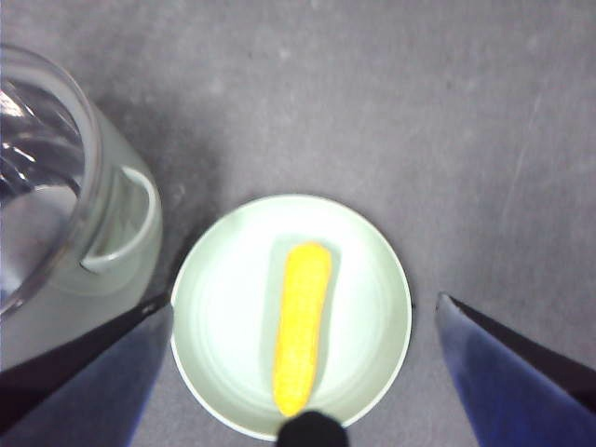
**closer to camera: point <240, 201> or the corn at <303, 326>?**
The corn at <303, 326>

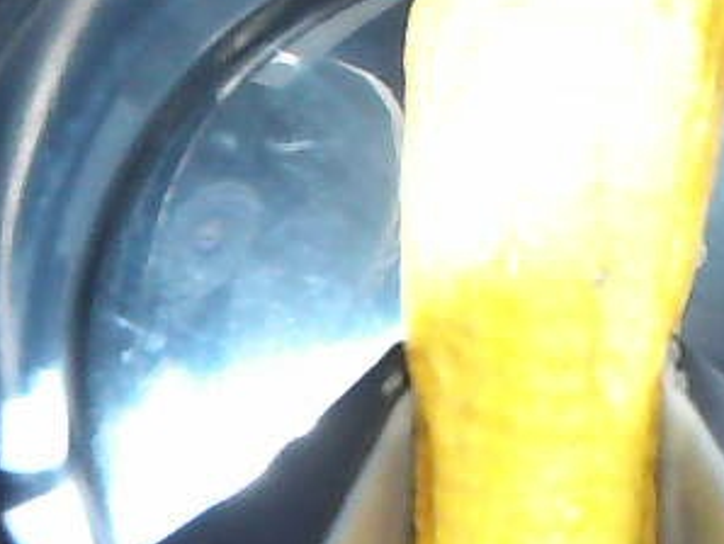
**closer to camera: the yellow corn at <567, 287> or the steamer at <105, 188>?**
The yellow corn

